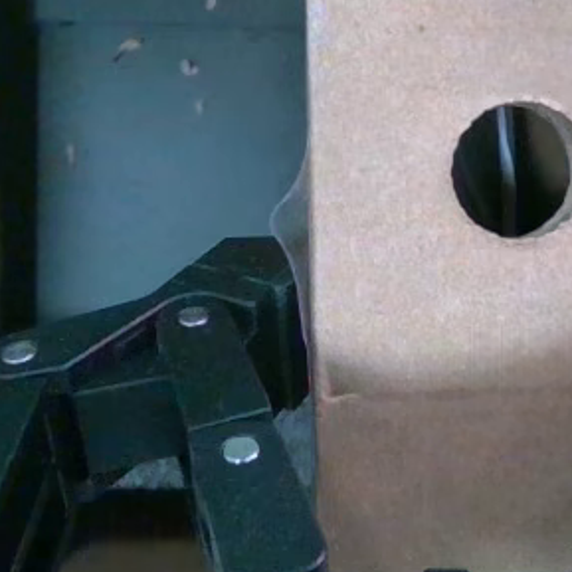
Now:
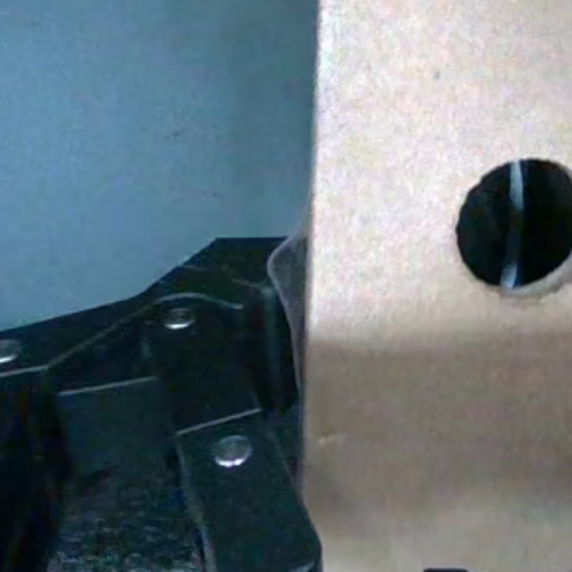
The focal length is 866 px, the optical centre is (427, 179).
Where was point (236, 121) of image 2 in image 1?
[283, 185]
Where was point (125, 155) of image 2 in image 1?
[221, 206]
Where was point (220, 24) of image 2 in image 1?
[274, 131]
